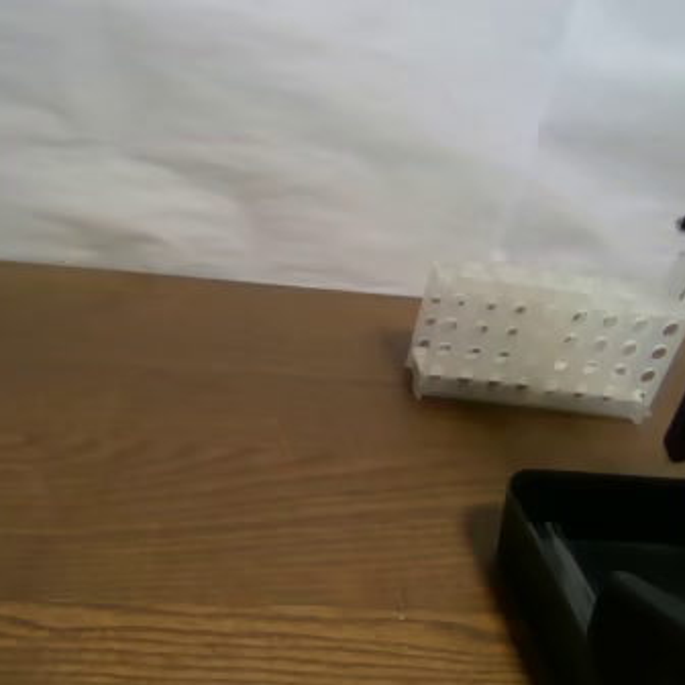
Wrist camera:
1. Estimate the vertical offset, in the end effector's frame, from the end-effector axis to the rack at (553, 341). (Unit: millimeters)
Down 119 millimeters
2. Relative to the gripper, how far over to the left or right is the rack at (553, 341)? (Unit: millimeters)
Right 199 millimeters
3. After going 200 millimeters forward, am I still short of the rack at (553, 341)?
Yes
